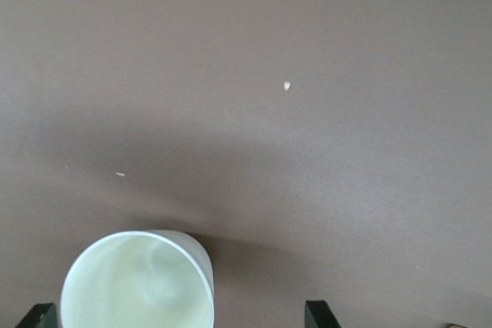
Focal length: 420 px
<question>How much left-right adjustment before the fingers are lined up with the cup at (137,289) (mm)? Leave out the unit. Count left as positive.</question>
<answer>35</answer>
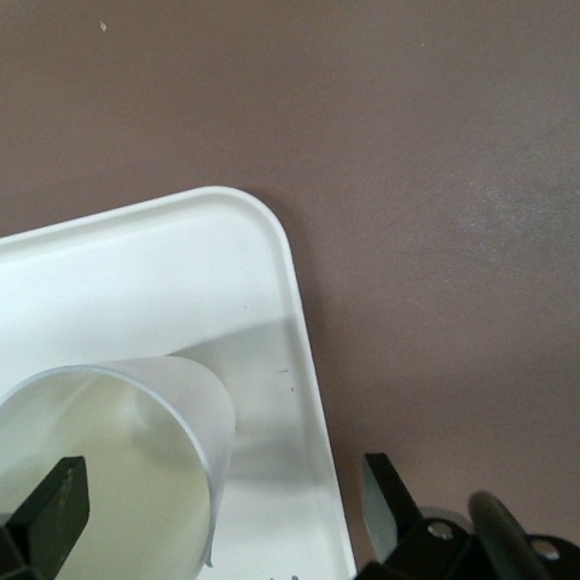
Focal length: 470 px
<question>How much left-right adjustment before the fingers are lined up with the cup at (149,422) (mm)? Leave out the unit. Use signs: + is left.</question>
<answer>37</answer>
